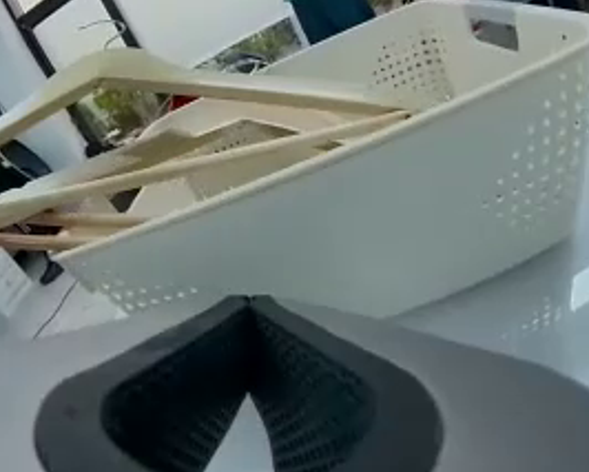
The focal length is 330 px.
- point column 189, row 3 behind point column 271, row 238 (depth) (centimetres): 200.5
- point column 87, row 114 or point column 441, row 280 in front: point column 441, row 280
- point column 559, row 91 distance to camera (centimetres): 13.4
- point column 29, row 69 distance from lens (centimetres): 220.8
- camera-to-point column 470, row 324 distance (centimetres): 21.5
